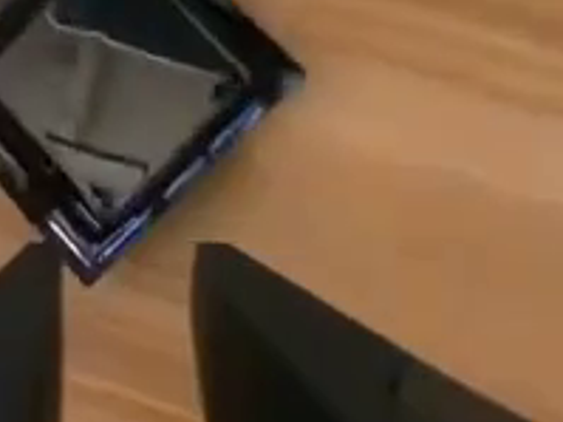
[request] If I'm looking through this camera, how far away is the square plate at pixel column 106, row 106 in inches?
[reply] The camera is 7.4 in from the square plate at pixel column 106, row 106.
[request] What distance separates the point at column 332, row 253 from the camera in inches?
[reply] The depth is 7.7 in.
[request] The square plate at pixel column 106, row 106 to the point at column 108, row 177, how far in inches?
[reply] Close to 0.6 in.
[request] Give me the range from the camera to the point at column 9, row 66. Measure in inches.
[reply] Close to 7.5 in.
